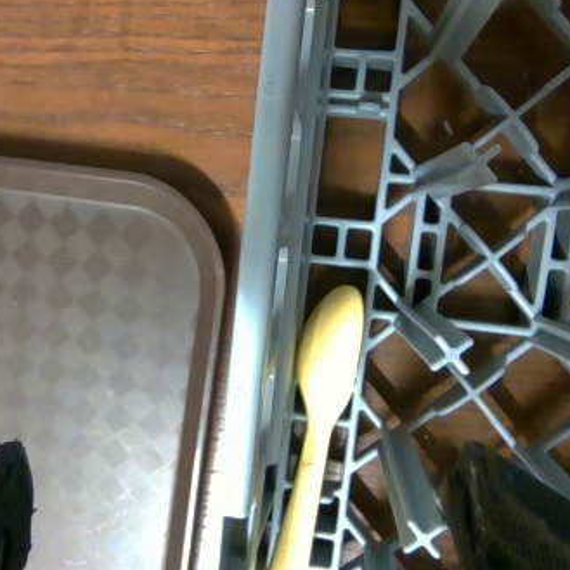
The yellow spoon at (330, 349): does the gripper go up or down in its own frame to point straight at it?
down
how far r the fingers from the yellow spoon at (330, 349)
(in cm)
approx. 12.6 cm
